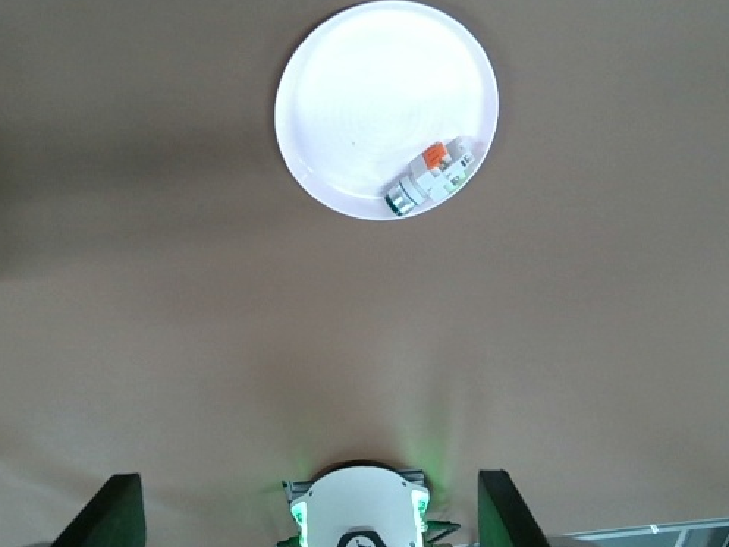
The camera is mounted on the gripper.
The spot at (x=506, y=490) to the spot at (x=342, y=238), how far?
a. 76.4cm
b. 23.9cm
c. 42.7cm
c
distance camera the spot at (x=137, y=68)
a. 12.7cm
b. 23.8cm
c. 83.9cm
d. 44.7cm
d
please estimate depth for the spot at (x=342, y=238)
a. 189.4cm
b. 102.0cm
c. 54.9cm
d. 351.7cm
c
